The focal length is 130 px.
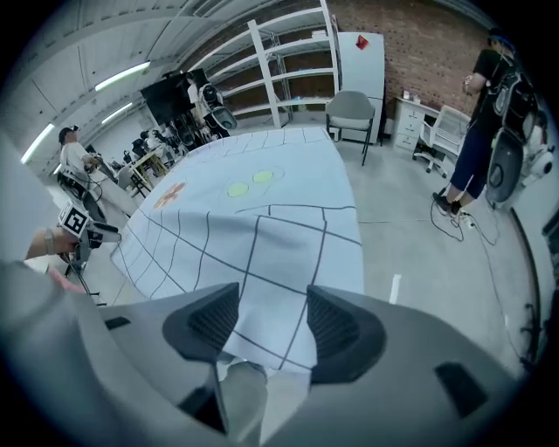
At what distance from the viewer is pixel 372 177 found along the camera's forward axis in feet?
3.621

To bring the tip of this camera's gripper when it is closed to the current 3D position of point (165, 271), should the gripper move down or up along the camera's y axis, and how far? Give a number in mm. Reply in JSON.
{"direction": "down", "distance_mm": 32}

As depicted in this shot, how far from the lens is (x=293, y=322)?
0.111 meters

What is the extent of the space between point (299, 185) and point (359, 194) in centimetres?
106.6

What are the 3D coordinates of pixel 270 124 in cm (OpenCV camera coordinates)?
(-4.8, -197.8, 228.9)

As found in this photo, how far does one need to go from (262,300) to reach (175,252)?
0.182 meters

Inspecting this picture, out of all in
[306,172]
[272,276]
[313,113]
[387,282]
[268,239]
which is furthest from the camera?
[313,113]

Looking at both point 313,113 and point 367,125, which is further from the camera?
point 313,113

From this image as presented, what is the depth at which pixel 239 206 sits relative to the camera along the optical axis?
23.9cm

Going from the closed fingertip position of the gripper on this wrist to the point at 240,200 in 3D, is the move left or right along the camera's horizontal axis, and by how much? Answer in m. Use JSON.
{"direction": "left", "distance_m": 0.055}

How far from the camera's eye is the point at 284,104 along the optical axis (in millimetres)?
1617

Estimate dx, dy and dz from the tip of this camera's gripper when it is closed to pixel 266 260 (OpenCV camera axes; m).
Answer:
(-0.001, -0.005, 0.055)

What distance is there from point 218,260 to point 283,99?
9.070ft

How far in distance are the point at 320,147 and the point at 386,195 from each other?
1.080 metres

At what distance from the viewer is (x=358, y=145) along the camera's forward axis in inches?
60.61

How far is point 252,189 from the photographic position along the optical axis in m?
0.263

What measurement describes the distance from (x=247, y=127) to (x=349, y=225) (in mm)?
3290

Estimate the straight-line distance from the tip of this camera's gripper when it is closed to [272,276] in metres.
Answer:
0.042

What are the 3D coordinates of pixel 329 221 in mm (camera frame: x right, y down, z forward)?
(80, -2, 175)

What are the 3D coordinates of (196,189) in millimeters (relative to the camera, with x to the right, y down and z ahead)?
(-209, -92, 324)

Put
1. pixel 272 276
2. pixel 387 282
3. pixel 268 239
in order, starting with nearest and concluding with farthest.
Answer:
pixel 272 276, pixel 268 239, pixel 387 282

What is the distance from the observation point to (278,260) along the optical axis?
6.22 inches

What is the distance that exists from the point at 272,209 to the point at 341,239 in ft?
0.375

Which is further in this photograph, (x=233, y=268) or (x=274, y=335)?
(x=233, y=268)

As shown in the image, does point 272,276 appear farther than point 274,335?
Yes

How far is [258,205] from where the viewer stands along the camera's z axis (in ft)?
0.746

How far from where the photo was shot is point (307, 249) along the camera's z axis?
0.158m
